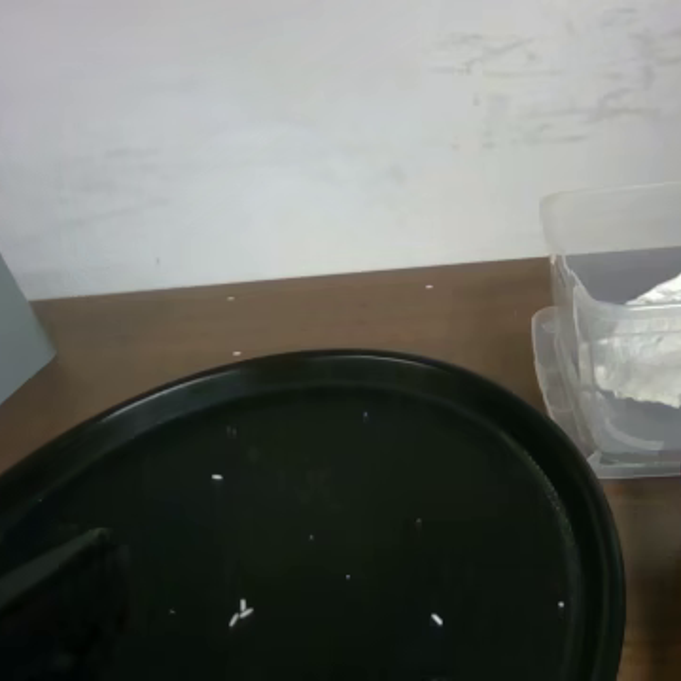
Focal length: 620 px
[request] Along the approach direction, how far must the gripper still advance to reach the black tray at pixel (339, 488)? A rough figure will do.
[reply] Approximately 21 centimeters.
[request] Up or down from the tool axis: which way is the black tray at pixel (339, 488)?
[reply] Down.
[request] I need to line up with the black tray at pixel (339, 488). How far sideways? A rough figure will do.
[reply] Left by 5 centimeters.
